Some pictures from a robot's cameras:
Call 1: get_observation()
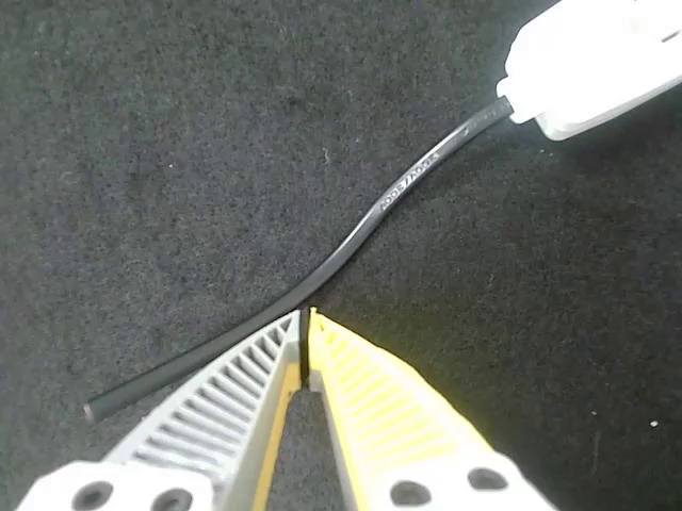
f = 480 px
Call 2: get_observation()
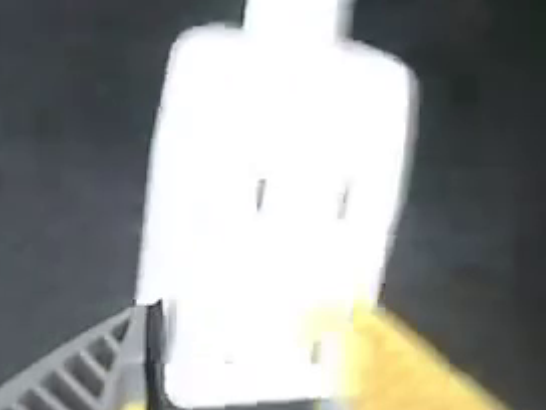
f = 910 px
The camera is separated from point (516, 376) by 6.0 inches.
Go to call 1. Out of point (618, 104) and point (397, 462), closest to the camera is point (397, 462).
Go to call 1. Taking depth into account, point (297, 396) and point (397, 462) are 2.4 inches apart.
